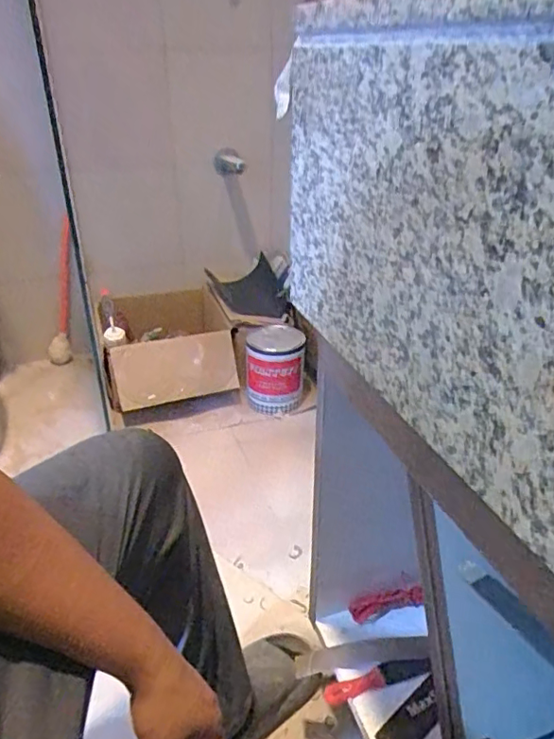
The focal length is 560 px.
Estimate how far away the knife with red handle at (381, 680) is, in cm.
72.1
